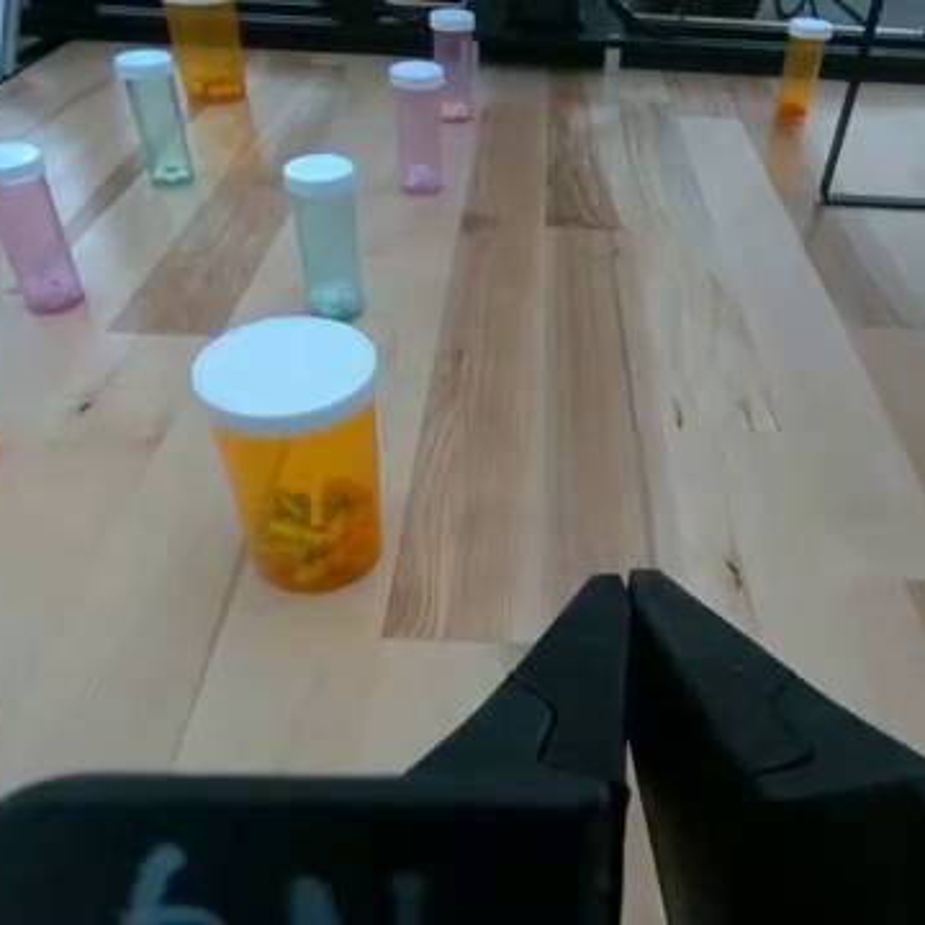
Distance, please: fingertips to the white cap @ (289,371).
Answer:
approx. 5.1 in
